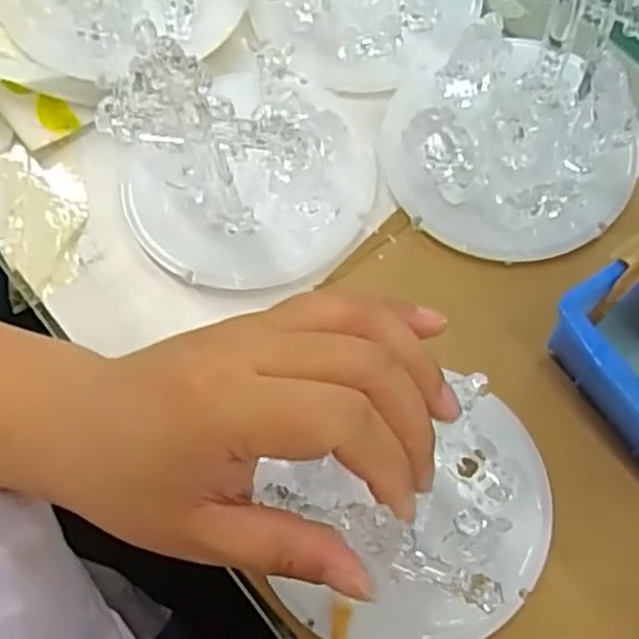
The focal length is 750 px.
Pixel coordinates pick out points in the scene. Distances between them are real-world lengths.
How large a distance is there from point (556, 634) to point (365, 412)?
0.179 m

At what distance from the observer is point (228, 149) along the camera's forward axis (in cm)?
32.4

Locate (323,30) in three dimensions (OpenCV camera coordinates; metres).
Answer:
(0.003, -0.159, 0.436)

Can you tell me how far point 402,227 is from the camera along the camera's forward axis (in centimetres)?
38.8

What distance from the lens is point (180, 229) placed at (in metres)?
0.396

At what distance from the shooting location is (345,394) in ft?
0.668

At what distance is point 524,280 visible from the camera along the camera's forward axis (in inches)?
14.60

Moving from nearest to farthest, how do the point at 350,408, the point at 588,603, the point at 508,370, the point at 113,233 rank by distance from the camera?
the point at 350,408, the point at 588,603, the point at 508,370, the point at 113,233

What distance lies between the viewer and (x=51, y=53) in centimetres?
41.3

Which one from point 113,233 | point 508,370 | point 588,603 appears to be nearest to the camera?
point 588,603

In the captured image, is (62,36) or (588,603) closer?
(588,603)

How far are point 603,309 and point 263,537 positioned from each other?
0.613 ft

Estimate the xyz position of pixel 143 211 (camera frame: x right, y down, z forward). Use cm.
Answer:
(-9.1, -5.5, 40.2)

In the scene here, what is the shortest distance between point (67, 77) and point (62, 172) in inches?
1.87

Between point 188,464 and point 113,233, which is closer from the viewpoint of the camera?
point 188,464

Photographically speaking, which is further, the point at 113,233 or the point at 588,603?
the point at 113,233

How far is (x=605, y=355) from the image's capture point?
0.986 feet

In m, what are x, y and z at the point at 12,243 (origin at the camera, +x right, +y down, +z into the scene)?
(-0.160, -0.039, 0.404)

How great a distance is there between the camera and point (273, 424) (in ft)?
0.659

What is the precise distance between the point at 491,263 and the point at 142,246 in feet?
0.585

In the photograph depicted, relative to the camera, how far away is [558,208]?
0.377 m

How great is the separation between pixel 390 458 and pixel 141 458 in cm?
7.1
